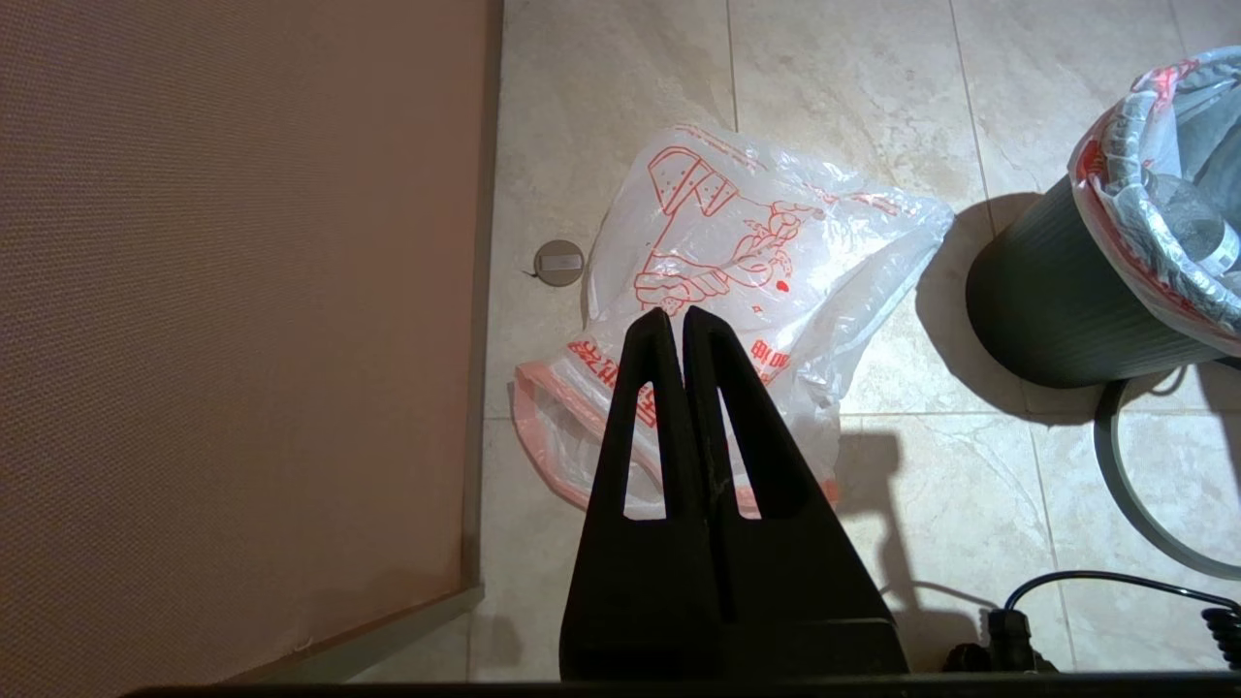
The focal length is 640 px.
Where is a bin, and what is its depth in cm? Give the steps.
Pixel: (1046, 301)
Endpoints: (1000, 232), (1127, 379)
Size in pixels = sqrt((1127 - 1000)^2 + (379 - 232)^2) = 194 px
True size: about 18.7 cm
Distance = focal length * true size / size in pixels = 640 * 18.7 / 194 = 61.7 cm
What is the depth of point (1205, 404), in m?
0.704
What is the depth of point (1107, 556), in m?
0.657
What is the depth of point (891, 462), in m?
0.681
